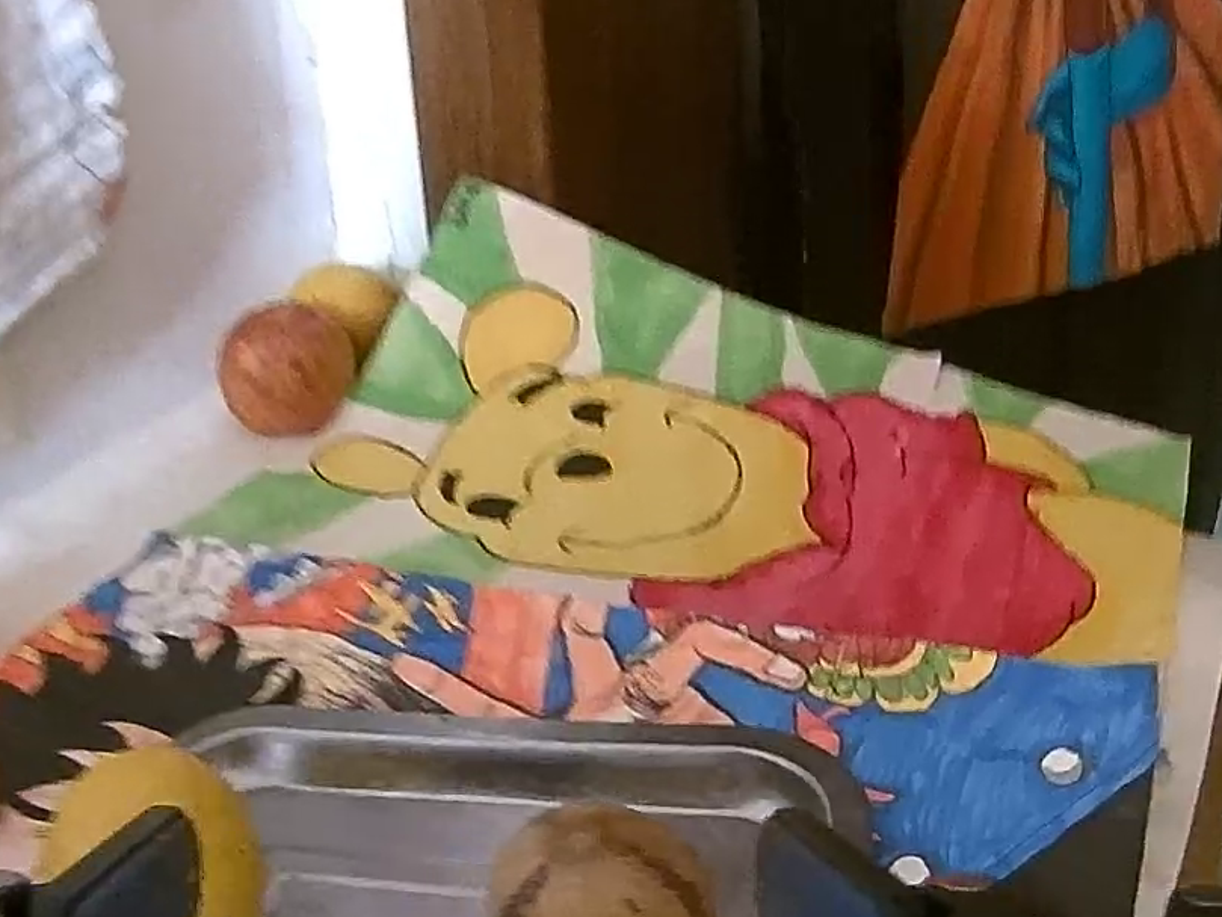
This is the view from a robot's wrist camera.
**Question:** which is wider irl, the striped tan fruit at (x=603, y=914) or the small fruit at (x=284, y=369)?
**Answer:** small fruit

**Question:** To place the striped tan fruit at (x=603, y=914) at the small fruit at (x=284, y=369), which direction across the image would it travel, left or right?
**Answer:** left

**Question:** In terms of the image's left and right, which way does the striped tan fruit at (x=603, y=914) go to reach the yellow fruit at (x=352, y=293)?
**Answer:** left

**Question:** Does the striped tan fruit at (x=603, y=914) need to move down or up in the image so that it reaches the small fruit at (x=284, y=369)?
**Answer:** up

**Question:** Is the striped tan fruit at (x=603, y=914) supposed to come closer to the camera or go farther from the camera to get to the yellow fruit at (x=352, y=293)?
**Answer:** farther

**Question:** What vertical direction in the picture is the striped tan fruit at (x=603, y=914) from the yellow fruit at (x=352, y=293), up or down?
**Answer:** down

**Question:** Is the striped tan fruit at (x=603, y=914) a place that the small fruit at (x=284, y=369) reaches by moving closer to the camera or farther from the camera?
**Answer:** closer

